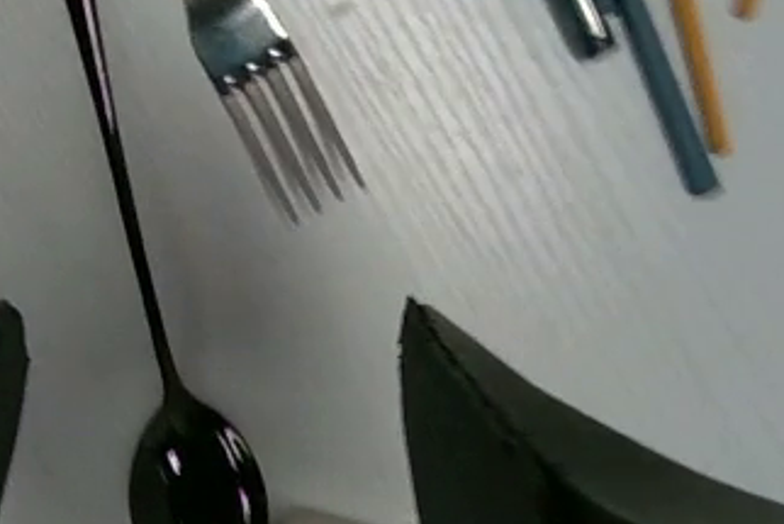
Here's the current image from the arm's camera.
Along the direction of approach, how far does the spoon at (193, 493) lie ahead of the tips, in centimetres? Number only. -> 2.5
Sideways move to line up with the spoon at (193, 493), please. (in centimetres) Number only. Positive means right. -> -1.0
